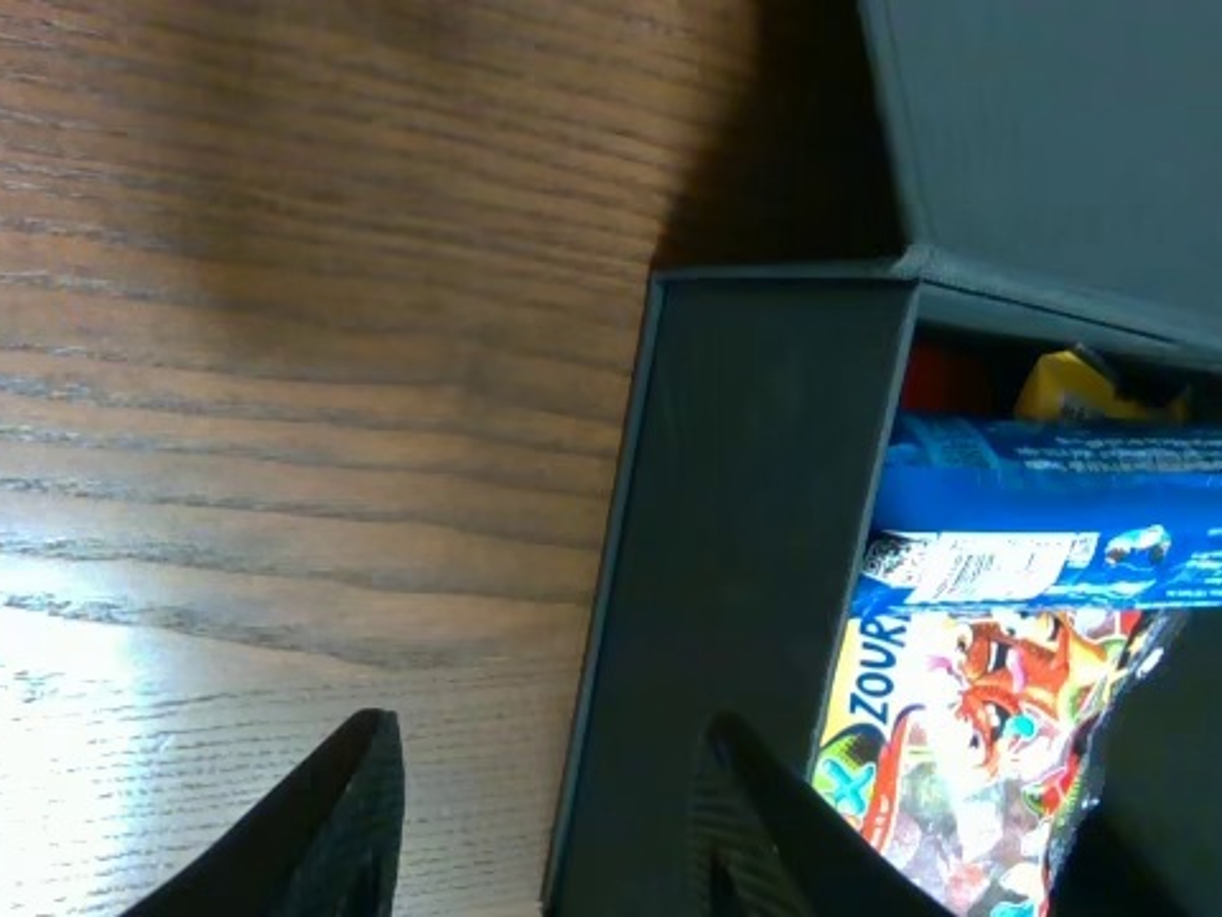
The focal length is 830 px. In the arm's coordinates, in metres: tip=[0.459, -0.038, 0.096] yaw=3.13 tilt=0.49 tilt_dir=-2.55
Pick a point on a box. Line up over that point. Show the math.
Box: pixel (1113, 131)
Going straight down, the gripper lands at: (352, 526)
Offset right in the picture ≈ 0.147 m
Offset up in the picture ≈ 0.089 m
Picture right, in the arm's axes = (cos(yaw), sin(yaw)) = (cos(3.13), sin(3.13)) = (-1.000, 0.012)
Picture up, in the arm's axes = (-sin(yaw), cos(yaw)) = (-0.012, -1.000)
Move = offset right × picture right + offset up × picture up = 0.147 × (-1.000, 0.012) + 0.089 × (-0.012, -1.000) = (-0.148, -0.087) m
Goal = tip + move = (0.459, -0.038) + (-0.148, -0.087) = (0.311, -0.125) m
Distance to move = √((-0.148)² + (-0.087)²) = 0.172 m
Lined up already (within 0.02 m)? 0.172 ≥ 0.02, so no
